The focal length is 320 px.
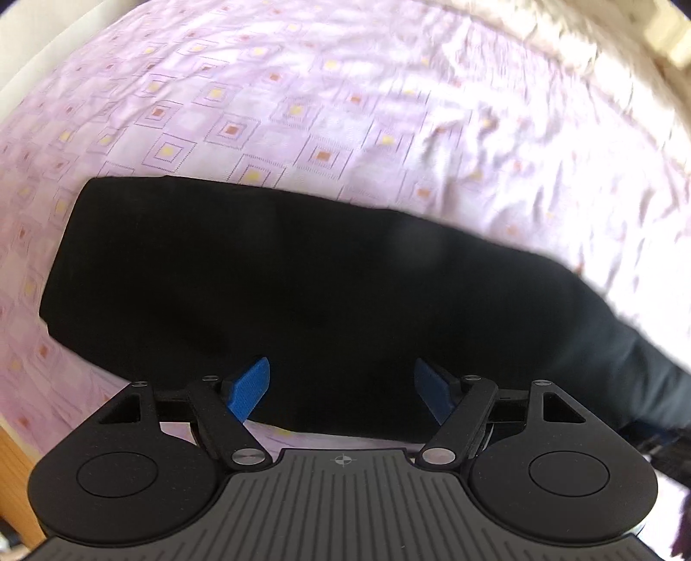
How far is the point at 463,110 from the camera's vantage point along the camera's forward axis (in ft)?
0.951

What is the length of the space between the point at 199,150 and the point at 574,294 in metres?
0.324

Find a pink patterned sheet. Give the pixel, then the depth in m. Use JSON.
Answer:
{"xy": [302, 108], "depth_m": 0.265}

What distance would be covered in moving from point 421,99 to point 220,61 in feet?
0.749

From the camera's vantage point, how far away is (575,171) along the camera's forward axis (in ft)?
0.972

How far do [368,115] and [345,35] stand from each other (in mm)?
163

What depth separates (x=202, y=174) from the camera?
0.235 meters

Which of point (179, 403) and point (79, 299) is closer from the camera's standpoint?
point (179, 403)

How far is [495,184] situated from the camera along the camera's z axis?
266 mm

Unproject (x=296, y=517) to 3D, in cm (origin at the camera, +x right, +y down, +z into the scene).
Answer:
(-0.8, 3.9, 4.5)

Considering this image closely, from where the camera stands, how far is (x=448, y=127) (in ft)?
0.917

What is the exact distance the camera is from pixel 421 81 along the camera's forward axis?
0.296m

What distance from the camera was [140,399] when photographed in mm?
76

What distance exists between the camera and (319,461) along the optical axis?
0.060 m

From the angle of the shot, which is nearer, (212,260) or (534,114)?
(212,260)

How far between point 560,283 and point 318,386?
18.6 cm

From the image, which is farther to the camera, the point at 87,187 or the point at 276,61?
the point at 276,61

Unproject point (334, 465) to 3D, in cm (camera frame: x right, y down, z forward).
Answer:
(-0.2, 3.6, 5.8)
